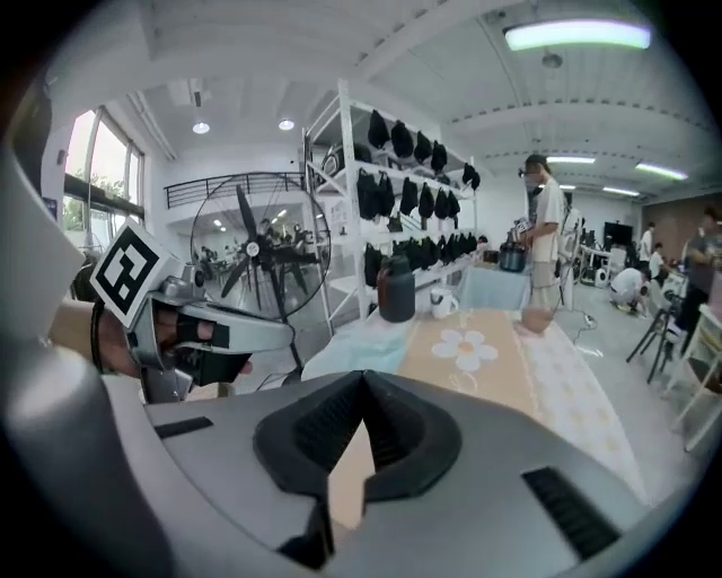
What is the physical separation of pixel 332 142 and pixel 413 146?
686 mm

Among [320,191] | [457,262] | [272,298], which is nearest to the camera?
[272,298]

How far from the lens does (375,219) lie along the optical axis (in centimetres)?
96.5

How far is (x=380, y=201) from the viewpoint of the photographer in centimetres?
90.9

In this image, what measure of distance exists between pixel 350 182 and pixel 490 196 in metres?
5.385

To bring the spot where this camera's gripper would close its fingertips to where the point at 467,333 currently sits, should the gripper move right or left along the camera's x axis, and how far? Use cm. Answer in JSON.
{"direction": "right", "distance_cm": 33.0}

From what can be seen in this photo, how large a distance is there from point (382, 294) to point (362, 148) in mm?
1050

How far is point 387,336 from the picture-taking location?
0.517 metres

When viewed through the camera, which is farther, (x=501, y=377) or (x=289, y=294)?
(x=289, y=294)

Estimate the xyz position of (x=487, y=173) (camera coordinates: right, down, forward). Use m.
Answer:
(3.636, -3.312, 3.784)

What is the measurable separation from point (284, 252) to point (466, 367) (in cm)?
90.2

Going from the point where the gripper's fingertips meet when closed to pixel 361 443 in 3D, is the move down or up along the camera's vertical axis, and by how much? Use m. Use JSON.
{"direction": "down", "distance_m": 0.206}

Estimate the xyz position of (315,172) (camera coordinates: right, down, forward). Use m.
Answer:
(-0.384, -0.894, 1.161)

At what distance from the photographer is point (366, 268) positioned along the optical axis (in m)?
0.978

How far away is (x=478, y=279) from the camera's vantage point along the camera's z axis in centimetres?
154.4

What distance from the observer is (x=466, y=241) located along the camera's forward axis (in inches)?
68.42

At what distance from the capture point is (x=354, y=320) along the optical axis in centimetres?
177.6

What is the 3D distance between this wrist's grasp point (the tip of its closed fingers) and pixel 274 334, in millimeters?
76

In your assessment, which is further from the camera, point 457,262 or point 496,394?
point 457,262

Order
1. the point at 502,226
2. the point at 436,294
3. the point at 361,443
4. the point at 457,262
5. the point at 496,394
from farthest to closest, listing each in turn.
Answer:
1. the point at 502,226
2. the point at 457,262
3. the point at 436,294
4. the point at 496,394
5. the point at 361,443

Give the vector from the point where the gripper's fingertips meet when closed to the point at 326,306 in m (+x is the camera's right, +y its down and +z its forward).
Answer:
(-0.338, 0.137, 1.422)

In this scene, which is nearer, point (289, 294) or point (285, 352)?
point (289, 294)

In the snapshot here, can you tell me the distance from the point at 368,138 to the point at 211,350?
1.198 m

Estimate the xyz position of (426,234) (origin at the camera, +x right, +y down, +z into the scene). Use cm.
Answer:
(51.5, -42.4, 131.5)

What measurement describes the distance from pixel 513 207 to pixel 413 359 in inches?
226.49

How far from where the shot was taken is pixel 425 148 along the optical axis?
104.1cm

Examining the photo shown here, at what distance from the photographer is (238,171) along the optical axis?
13.462ft
